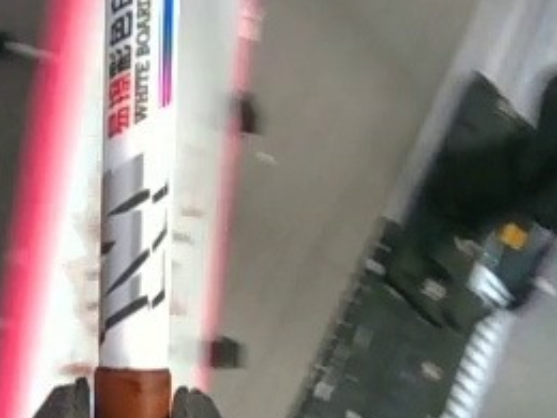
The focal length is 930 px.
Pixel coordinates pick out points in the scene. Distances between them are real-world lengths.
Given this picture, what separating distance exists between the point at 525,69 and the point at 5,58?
0.451 metres

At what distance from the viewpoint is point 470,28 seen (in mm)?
755

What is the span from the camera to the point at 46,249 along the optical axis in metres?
0.226

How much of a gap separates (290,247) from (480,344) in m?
0.177

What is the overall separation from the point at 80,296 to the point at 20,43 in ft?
0.932

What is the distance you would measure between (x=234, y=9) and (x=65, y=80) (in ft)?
0.929

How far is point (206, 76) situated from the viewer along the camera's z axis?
462mm

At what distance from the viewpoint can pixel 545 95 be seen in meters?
0.609

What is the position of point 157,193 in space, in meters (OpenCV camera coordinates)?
(-0.017, -0.002, 0.124)

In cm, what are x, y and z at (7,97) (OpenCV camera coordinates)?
(-14.4, -5.9, 48.1)

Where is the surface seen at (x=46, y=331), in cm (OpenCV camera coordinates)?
(-5.9, 3.0, 22.5)

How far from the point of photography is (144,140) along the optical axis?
0.407ft

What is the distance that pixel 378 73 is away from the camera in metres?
0.674

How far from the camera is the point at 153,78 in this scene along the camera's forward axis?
0.125 metres

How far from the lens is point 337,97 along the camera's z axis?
64.2 cm

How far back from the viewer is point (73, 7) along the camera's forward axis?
0.805ft
